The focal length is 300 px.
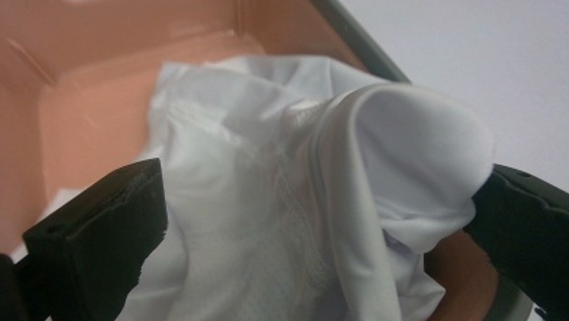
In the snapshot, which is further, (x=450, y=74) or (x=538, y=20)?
(x=538, y=20)

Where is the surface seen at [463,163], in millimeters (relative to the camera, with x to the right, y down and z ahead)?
(38, 1, 63)

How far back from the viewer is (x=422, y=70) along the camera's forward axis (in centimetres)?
25.9

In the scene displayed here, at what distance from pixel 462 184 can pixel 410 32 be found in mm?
263

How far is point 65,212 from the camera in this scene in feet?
0.199

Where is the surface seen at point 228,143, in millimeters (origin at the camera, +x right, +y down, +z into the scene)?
(-32, -10, 175)

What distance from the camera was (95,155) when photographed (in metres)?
0.203

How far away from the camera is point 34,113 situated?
0.213 metres

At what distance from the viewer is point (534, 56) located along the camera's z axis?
0.274 meters

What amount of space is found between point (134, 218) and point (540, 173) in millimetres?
259

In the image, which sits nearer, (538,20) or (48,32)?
(48,32)

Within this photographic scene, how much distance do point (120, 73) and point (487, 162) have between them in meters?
0.253

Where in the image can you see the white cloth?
(326, 203)

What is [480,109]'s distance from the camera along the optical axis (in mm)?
240

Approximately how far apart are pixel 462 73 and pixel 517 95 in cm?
4.7

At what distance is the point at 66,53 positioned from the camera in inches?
8.74

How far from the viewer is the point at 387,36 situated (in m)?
0.279

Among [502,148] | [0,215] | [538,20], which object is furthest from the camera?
[538,20]
